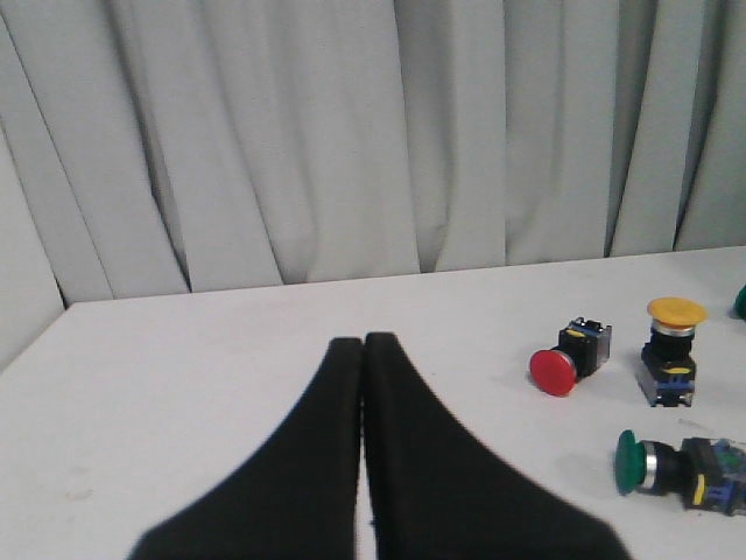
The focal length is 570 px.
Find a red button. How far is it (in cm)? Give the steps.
Location: (550, 366)
Edge pixels: (530, 372), (575, 372)
Apparent size = 575 - 530 = 45 px
True size ≈ 3.7 cm
Depth = focal length * true size / apparent size = 570 * 3.7 / 45 = 46.9 cm
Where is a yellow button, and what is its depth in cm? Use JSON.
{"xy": [674, 312], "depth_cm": 44.2}
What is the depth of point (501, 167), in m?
0.641
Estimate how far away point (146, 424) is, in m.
0.498
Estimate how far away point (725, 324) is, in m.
0.568
